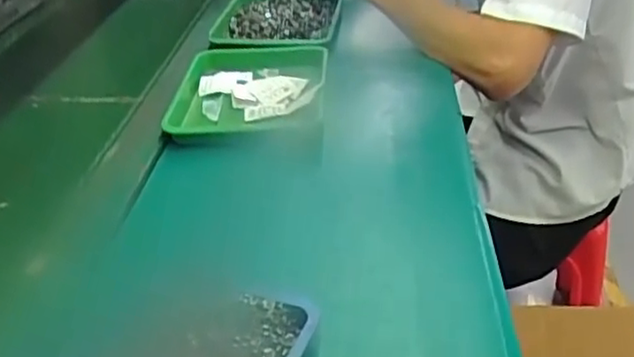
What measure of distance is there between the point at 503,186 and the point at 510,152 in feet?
0.194

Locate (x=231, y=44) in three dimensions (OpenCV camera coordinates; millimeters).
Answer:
(-111, -173, 855)

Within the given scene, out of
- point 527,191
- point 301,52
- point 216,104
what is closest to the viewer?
point 216,104

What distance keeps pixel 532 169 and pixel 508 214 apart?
0.081 metres

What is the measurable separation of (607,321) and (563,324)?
0.219 feet

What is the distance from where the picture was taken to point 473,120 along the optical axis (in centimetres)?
112.3

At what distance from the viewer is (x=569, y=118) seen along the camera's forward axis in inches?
39.19

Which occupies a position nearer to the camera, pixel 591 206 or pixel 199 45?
pixel 199 45

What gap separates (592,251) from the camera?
3.907 ft

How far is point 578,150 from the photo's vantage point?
3.320 ft

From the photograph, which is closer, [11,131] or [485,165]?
[11,131]

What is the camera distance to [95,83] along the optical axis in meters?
1.352

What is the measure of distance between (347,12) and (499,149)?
32.7cm

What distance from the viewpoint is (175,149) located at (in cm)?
67.5

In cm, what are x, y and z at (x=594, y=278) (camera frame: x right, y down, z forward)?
(51.3, 18.5, 121.8)

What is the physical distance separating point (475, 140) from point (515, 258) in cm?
20.5

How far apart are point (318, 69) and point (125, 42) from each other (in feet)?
1.884

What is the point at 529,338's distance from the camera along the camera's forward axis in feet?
3.433

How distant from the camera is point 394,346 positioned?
1.433 feet

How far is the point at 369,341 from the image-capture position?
1.437ft

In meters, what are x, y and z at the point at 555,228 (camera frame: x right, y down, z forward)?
(0.379, 0.079, 1.045)

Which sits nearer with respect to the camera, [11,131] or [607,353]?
[11,131]

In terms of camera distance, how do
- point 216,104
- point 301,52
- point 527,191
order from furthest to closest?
point 527,191 → point 301,52 → point 216,104
